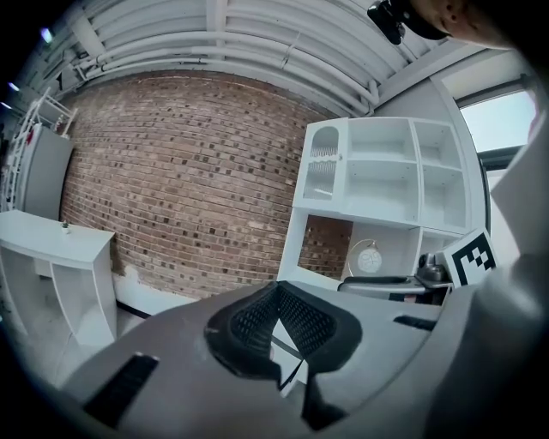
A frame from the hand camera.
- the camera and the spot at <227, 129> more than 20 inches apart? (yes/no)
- yes
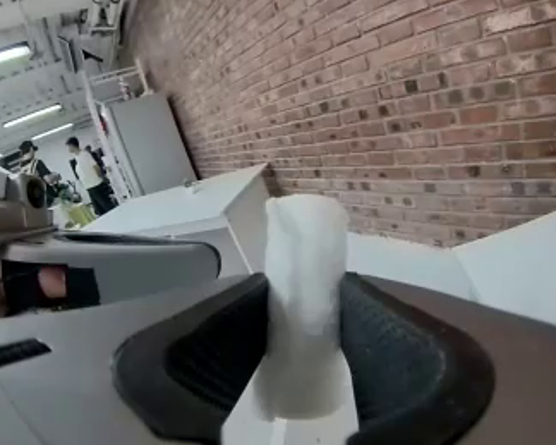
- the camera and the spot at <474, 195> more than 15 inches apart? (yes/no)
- yes
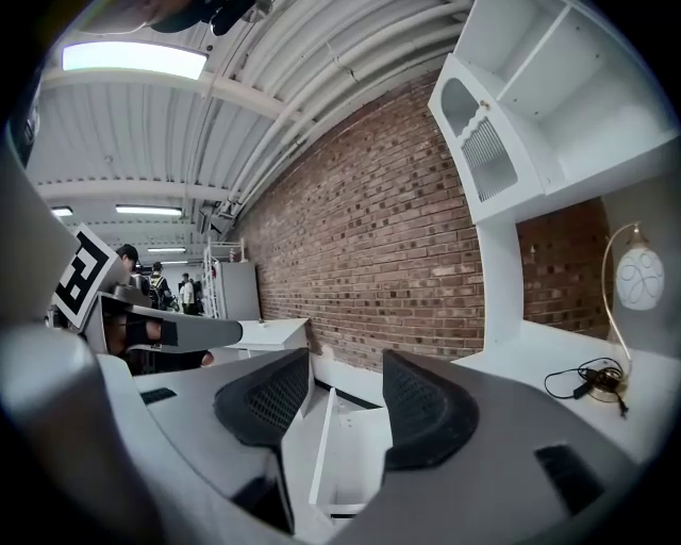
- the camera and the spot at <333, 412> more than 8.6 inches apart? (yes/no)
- yes
